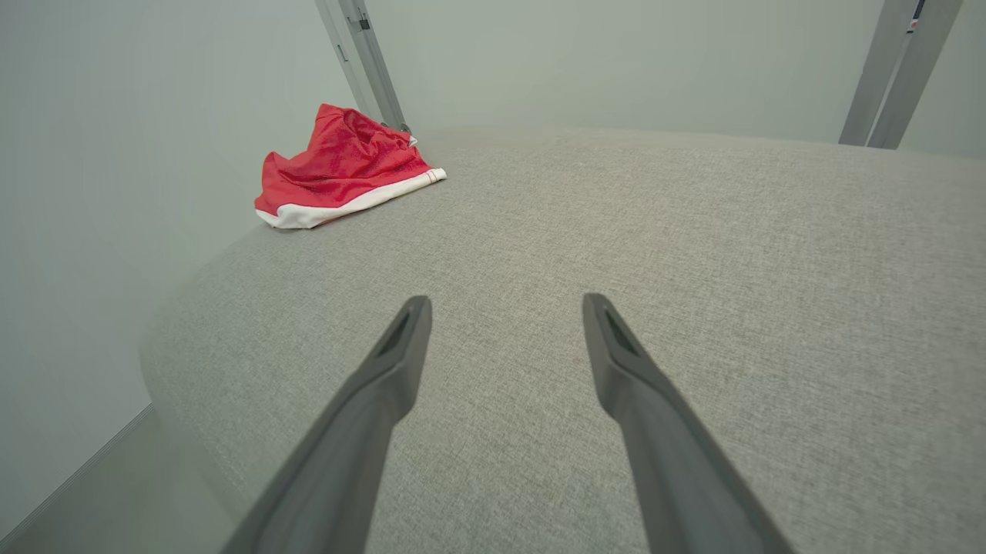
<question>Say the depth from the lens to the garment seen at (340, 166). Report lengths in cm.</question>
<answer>41.8 centimeters</answer>
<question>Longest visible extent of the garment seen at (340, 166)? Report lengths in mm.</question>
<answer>189 millimeters</answer>
